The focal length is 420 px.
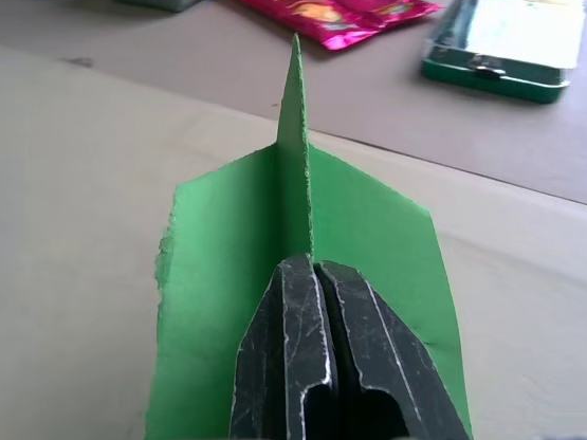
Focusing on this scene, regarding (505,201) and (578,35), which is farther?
(578,35)

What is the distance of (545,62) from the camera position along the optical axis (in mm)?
290

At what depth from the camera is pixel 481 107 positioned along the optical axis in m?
0.293

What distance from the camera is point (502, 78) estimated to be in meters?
0.293

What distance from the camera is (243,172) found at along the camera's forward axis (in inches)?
6.03

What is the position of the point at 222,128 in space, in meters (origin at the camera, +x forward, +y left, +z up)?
(0.286, 0.049, 0.063)

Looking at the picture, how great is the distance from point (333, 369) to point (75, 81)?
14.15 inches

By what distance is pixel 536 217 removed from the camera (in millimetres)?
227

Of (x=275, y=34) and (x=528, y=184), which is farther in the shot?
(x=275, y=34)

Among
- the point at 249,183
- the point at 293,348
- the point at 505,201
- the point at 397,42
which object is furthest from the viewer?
the point at 397,42

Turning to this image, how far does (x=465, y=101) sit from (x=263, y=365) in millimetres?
291

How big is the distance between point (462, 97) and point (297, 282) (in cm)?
27.5

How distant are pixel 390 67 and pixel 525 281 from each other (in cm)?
20.5

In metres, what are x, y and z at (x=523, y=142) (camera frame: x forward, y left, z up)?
(0.267, -0.148, 0.050)

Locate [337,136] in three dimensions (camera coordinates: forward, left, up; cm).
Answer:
(27.4, -2.9, 5.5)

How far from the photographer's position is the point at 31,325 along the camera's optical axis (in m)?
0.194

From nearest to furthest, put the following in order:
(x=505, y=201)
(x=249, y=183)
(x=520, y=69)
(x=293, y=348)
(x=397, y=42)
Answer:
1. (x=293, y=348)
2. (x=249, y=183)
3. (x=505, y=201)
4. (x=520, y=69)
5. (x=397, y=42)

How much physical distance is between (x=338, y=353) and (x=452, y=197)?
0.641ft

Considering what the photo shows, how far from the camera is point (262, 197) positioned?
0.467 feet

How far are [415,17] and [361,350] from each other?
39.3 cm

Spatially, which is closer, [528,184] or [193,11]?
[528,184]

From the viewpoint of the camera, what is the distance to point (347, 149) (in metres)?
0.265

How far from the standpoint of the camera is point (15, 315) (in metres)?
0.197
